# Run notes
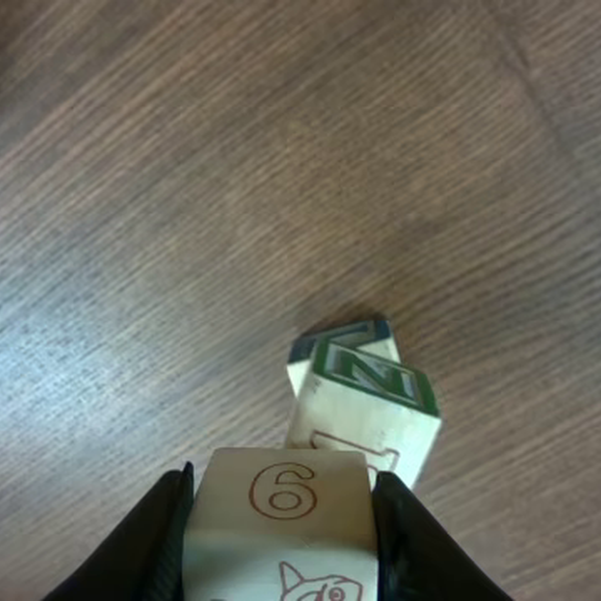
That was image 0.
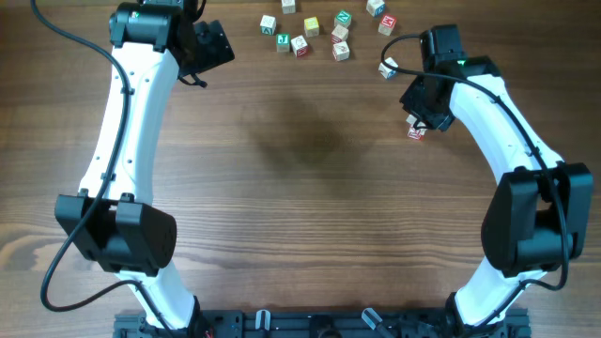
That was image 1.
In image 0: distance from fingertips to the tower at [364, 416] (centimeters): 3.0
